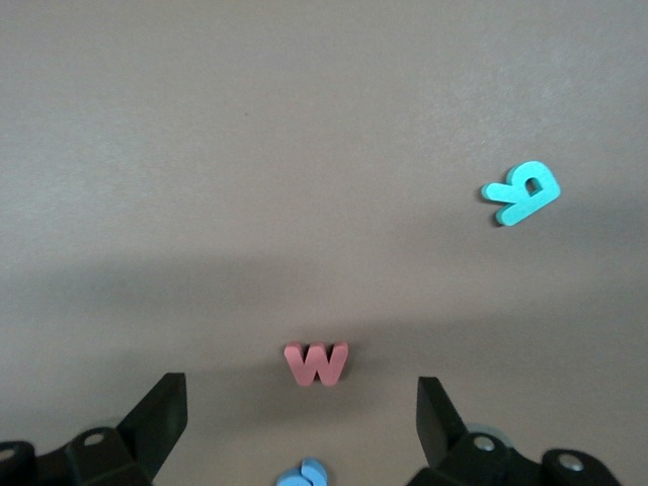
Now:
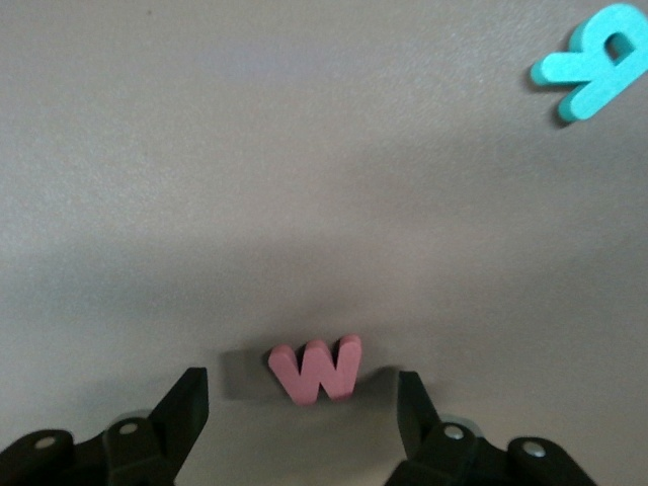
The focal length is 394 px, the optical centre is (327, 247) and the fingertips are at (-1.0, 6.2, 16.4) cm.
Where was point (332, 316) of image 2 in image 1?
[331, 327]
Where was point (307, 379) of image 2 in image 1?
[308, 367]
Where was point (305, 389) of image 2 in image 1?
[306, 374]
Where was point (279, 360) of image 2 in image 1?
[291, 352]
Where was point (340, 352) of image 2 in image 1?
[333, 352]
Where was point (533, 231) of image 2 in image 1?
[472, 290]
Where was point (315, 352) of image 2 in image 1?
[316, 350]
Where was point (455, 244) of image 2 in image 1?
[420, 290]
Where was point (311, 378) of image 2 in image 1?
[311, 367]
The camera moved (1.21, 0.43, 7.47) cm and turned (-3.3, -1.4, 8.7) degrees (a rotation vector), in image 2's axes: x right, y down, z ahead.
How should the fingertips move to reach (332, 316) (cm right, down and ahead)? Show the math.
In image 1: (331, 327)
Lens distortion: small
Without the rotation = (331, 327) rotated by (3.3, 1.4, -8.7) degrees = (351, 302)
Parallax in x = 351 - 332 = 19 px
Pixels from centre = 351 - 327 = 24 px
Depth = (focal length × move right - pixels from centre × move ahead) / parallax = (394 × 1.21 - 24 × 7.47) / 19 = (476.74 - 179.28) / 19 = 297.46 / 19 = 15.7 cm
Right of the camera = (x - centre x) × depth / focal length = (332 - 327) × 15.7 / 394 = 0.2 cm
Down from the camera = (y - centre y) × depth / focal length = (316 - 247) × 15.7 / 394 = 2.7 cm
Offset = (right, down, depth) - fingertips = (0.2, 2.7, 15.7) - (-1.0, 6.2, 16.4) = (1.2, -3.5, -0.7) cm
Would the fingertips close on that exact spot? no
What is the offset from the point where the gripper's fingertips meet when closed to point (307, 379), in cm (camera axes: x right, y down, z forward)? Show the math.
In image 1: (308, 367)
Lens distortion: small
Without the rotation = (308, 367) rotated by (3.3, 1.4, -8.7) degrees = (334, 343)
Parallax in y = 343 - 379 = -36 px
Pixels from centre = 343 - 247 = 96 px
Depth = (focal length × move down - pixels from centre × move ahead) / parallax = (394 × 0.43 - 96 × 7.47) / (-36) = (169.42 - 717.12) / (-36) = -547.7 / (-36) = 15.2 cm
Right of the camera = (x - centre x) × depth / focal length = (307 - 327) × 15.2 / 394 = -0.8 cm
Down from the camera = (y - centre y) × depth / focal length = (379 - 247) × 15.2 / 394 = 5.1 cm
Offset = (right, down, depth) - fingertips = (-0.8, 5.1, 15.2) - (-1.0, 6.2, 16.4) = (0.2, -1.1, -1.2) cm
Would the fingertips close on that exact spot? maybe
